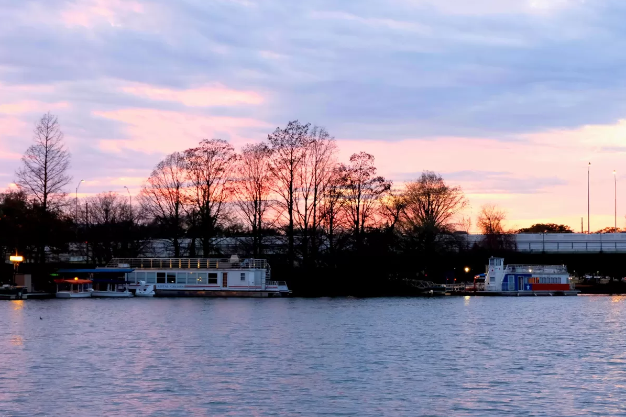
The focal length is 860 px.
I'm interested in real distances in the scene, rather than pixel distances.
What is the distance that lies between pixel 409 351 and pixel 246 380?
14.6 meters

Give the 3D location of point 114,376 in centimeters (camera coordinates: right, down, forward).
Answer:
(-855, 725, 3746)

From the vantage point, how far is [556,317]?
78615 millimetres

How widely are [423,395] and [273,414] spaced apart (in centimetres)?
664

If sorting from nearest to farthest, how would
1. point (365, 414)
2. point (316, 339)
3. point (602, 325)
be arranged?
point (365, 414)
point (316, 339)
point (602, 325)

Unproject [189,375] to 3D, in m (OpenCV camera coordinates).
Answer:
(-5.40, 7.32, 37.86)

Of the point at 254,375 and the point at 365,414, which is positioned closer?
the point at 365,414

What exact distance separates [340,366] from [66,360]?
1377 centimetres

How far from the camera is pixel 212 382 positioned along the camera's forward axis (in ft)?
118

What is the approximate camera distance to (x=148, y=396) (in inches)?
1278

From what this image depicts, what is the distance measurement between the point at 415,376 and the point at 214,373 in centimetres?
895

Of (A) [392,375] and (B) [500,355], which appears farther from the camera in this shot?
(B) [500,355]

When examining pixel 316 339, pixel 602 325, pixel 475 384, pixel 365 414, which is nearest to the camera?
pixel 365 414

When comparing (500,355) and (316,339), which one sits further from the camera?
(316,339)

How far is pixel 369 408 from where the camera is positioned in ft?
99.4

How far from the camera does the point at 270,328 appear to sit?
62.8 meters

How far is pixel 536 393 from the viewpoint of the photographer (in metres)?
33.2

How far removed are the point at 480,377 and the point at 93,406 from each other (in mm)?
16696

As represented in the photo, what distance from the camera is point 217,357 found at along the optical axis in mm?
44884

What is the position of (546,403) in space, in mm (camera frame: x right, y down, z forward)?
(8431, 7059, 31062)

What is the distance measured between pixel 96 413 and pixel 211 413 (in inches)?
151

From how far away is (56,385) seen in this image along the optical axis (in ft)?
115

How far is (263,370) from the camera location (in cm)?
3964
